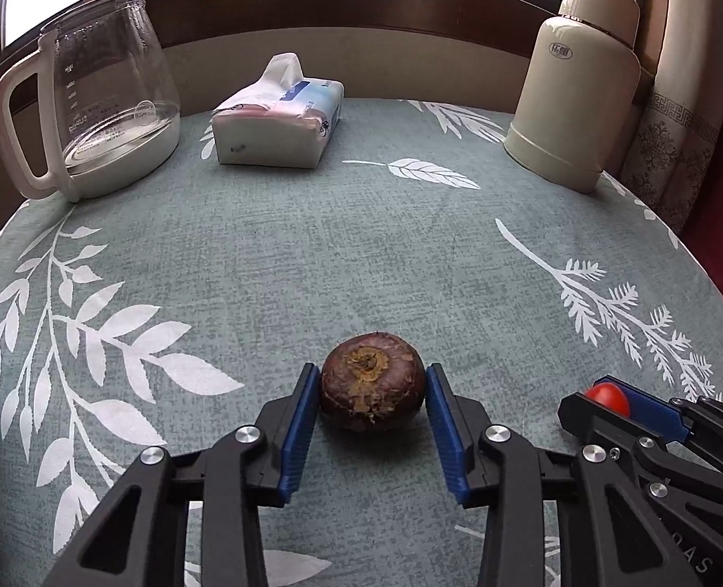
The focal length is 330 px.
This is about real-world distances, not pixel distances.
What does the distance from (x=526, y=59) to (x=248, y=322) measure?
2.106 ft

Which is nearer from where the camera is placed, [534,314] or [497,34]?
[534,314]

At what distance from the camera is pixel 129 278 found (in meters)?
0.16

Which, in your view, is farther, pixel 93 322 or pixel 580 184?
pixel 580 184

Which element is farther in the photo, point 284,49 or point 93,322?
point 284,49

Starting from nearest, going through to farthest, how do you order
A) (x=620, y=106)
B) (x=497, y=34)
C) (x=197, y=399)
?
(x=197, y=399)
(x=620, y=106)
(x=497, y=34)

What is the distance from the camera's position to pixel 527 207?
0.23 m

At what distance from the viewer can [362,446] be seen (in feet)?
0.39

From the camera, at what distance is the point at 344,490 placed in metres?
0.10

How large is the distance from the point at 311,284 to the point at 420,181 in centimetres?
13.2

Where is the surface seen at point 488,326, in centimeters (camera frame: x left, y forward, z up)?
(-6.5, 15.8, -1.7)

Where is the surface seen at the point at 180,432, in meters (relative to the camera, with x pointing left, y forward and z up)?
(0.074, 0.111, -0.057)

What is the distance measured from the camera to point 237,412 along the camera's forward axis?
121mm

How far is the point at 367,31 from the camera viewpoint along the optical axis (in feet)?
1.23

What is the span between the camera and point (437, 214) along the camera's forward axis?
212mm

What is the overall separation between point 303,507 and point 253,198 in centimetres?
18.8

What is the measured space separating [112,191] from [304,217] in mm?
200

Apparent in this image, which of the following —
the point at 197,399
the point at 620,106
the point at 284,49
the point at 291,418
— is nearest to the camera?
the point at 291,418

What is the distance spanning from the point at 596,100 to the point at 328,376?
1.123 feet

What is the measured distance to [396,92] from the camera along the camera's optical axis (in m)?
0.46

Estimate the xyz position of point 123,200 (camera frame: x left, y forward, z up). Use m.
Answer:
(0.200, 0.214, 0.078)

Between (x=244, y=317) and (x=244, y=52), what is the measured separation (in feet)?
1.39

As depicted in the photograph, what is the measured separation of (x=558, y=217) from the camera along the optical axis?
0.23 metres
